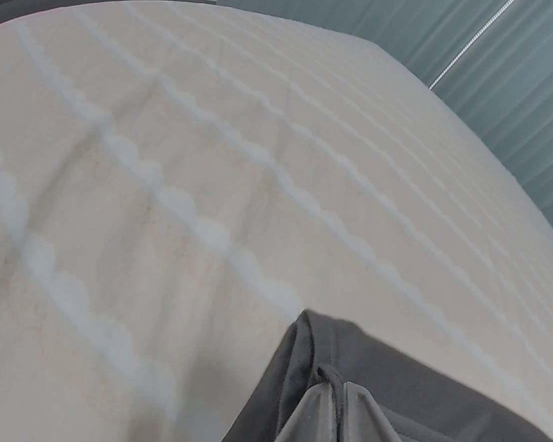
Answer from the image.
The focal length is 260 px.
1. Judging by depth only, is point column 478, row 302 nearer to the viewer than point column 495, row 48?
yes
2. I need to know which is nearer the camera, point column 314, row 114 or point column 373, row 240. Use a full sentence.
Between point column 373, row 240 and point column 314, row 114, the nearer to the camera turns out to be point column 373, row 240.
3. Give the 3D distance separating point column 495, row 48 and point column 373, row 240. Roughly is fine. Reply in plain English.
Straight-line distance, point column 495, row 48 to point column 373, row 240: 146 centimeters.
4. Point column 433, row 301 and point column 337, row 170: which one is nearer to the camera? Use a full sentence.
Out of point column 433, row 301 and point column 337, row 170, closest to the camera is point column 433, row 301.
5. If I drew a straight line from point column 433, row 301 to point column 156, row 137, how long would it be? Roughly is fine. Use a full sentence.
A string stretched from point column 433, row 301 to point column 156, row 137 would measure 25 centimeters.
